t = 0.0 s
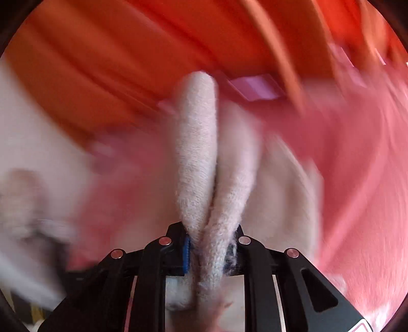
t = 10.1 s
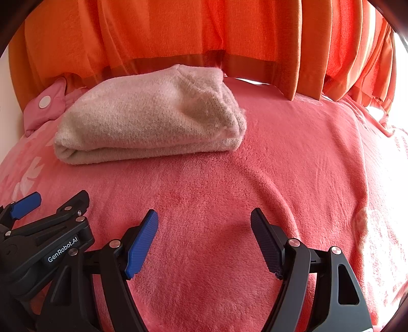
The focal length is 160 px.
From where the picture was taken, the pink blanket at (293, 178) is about fifteen centimetres away.
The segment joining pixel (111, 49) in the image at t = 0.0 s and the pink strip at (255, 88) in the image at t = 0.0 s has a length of forty-two centimetres.
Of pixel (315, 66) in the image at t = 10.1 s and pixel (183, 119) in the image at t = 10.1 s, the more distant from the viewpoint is pixel (315, 66) in the image at t = 10.1 s.
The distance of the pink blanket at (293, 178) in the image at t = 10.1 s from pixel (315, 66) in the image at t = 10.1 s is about thirty-eight centimetres.
